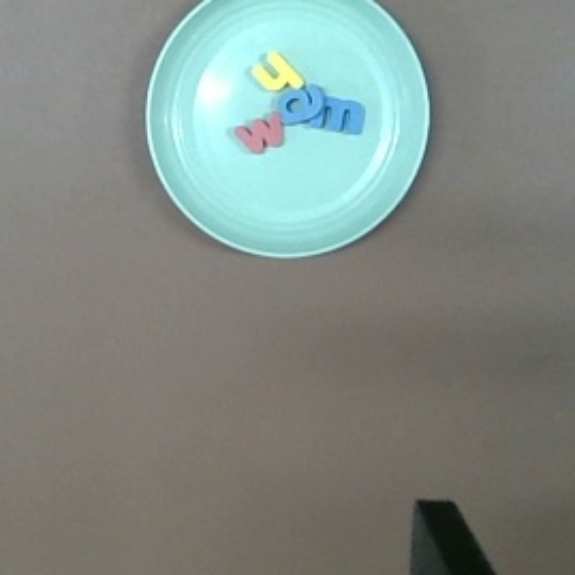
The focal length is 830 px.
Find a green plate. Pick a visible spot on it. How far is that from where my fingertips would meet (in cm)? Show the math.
Where the fingertips would meet: at (170, 540), depth ≈ 16.4 cm
Green plate: at (304, 197), depth ≈ 61.0 cm
Forward = object depth - fingertip depth = 61.0 - 16.4 = 44.6 cm
Right of the fingertips ≈ 7.0 cm
Down from the fingertips ≈ -8.4 cm
Straight-line distance = √(forward² + right² + down²) = √(44.6² + 7.0² + (-8.4)²) = 45.9 cm
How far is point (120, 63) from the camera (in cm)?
61.0
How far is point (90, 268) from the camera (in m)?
0.630
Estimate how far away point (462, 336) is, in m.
0.627
